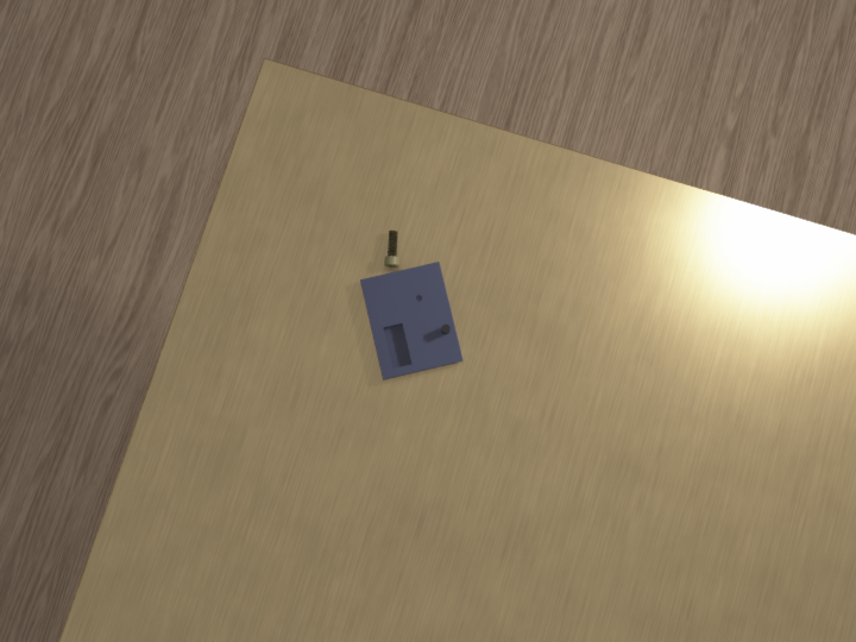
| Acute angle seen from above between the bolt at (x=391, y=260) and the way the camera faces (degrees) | 2 |
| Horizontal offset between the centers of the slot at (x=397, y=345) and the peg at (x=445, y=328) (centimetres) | 5 |
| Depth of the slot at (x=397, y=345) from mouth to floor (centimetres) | 1 |
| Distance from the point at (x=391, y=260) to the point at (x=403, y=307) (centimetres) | 5 |
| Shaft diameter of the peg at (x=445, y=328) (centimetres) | 1 |
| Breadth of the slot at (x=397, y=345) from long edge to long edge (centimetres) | 2 |
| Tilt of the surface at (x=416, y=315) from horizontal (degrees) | 0 |
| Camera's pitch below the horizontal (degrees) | 82 |
